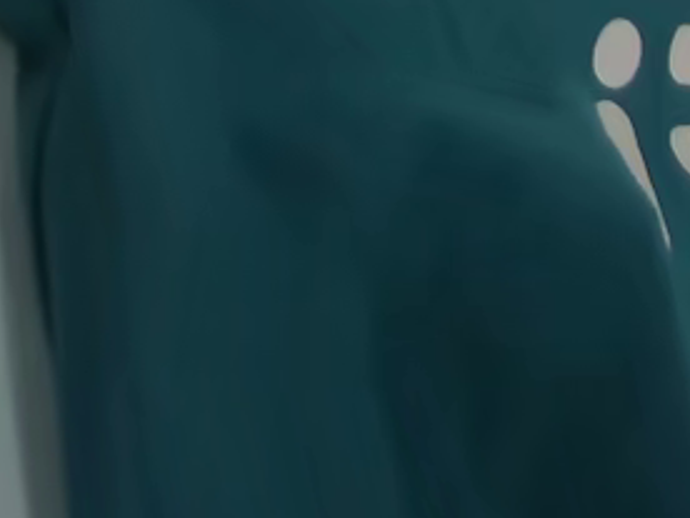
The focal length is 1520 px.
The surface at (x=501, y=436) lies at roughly 9.2 inches from the camera.
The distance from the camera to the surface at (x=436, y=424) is 9.1 inches.
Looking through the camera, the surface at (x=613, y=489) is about 9.1 inches away.
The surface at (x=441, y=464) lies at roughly 9.0 inches from the camera.
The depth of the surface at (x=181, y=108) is 8.9 inches.
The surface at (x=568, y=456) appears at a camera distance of 9.2 inches.
